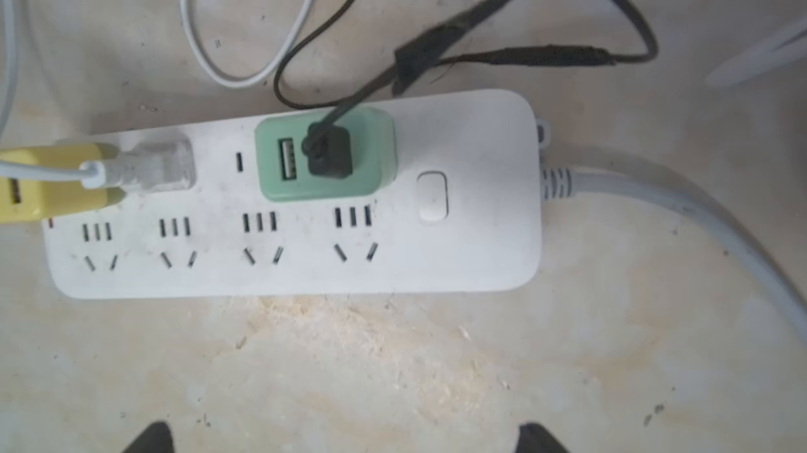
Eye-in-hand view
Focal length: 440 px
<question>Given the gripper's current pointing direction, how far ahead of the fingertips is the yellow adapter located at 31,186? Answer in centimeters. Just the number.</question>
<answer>7.9</answer>
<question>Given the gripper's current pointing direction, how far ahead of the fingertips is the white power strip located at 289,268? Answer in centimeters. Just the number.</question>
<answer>8.9</answer>
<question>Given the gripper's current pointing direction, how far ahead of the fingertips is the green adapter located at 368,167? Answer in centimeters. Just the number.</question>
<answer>5.7</answer>
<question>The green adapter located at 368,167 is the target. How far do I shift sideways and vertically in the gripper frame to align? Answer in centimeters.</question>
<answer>0.6 right; 2.9 up</answer>
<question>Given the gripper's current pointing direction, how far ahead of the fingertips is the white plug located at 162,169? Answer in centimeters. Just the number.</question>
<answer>9.7</answer>
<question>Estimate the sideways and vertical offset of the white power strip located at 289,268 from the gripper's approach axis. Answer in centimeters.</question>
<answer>2.6 left; 3.2 down</answer>
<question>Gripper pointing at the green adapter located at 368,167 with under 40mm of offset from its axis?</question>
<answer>yep</answer>
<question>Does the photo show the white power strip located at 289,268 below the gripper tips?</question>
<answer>nope</answer>
